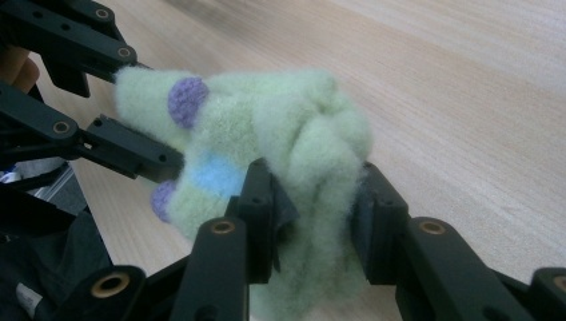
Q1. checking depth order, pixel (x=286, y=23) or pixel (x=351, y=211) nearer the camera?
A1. pixel (x=351, y=211)

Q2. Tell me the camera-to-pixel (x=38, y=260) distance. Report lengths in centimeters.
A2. around 33.2 cm

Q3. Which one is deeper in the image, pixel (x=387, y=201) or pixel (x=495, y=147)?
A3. pixel (x=495, y=147)

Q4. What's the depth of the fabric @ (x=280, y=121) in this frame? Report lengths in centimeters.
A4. around 8.4 cm

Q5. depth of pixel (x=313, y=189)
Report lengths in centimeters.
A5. around 8.2 cm

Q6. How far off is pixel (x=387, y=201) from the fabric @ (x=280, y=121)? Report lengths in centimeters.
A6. around 3.6 cm

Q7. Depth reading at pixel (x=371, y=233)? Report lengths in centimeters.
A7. around 7.2 cm

